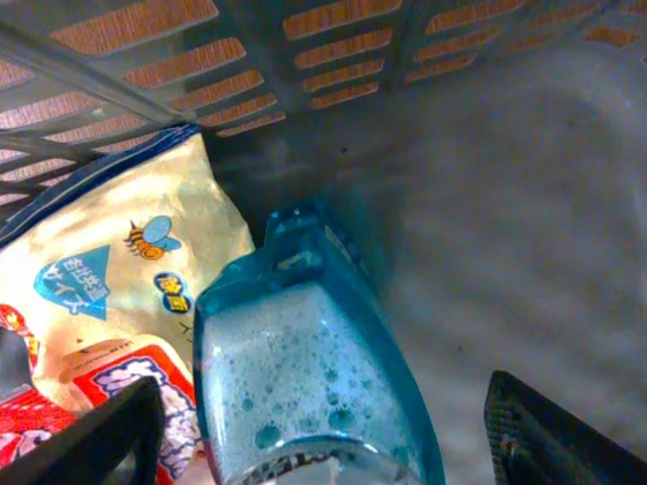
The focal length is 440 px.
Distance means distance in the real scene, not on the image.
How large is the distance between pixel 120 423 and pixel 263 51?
0.08m

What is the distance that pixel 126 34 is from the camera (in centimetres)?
7.7

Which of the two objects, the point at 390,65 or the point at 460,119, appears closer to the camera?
the point at 390,65

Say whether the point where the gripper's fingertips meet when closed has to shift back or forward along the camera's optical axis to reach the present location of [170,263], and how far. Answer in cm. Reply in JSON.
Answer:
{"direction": "forward", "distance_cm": 5.6}

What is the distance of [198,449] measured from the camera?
0.585 feet

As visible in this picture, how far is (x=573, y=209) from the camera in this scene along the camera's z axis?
0.627ft

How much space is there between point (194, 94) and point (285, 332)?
3.07 inches

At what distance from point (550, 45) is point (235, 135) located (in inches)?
5.00

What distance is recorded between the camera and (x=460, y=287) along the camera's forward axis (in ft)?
0.65

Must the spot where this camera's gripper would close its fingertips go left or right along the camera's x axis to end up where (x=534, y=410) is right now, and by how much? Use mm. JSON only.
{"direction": "right", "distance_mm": 38}

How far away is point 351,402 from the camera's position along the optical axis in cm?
6.7

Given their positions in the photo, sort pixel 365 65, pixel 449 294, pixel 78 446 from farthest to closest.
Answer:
pixel 449 294 → pixel 365 65 → pixel 78 446

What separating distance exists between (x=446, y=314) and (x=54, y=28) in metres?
0.18

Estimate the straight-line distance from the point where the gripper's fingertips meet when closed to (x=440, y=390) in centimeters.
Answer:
13.1

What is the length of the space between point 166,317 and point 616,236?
0.631ft

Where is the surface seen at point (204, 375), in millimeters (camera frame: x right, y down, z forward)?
(-19, 22, 71)

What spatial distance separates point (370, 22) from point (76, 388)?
0.15 m

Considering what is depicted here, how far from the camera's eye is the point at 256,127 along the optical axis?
0.17 meters

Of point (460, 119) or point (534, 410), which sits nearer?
point (534, 410)

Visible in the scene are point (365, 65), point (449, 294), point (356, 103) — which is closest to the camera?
point (365, 65)

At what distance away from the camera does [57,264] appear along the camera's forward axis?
0.15 metres

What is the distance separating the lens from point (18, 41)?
0.07 metres

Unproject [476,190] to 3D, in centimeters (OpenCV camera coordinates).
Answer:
(6.7, -2.3, 19.2)

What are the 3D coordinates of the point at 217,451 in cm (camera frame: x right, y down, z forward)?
(-1.7, 3.3, 6.8)

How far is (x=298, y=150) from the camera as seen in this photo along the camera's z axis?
0.19m

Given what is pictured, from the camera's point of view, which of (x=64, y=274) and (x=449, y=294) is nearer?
(x=64, y=274)

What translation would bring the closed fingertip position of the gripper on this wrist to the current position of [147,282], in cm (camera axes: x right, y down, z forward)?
(-6.1, -2.0, 5.7)
